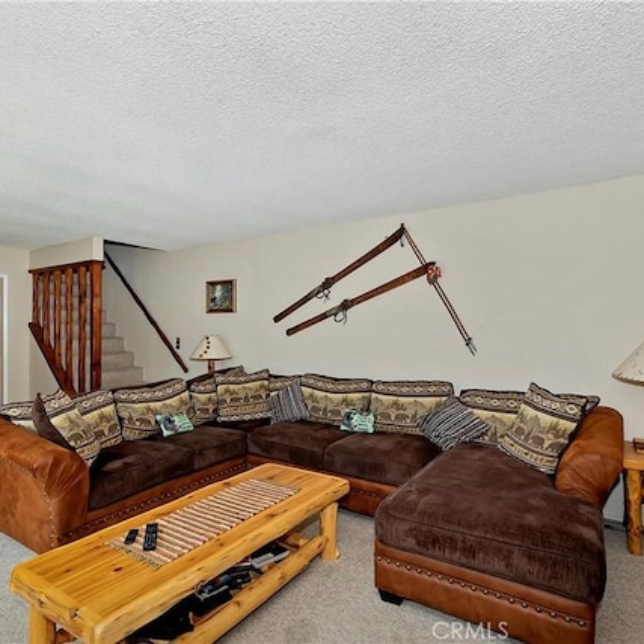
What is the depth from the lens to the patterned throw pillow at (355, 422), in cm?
356.2
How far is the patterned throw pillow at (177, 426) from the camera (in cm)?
353.7
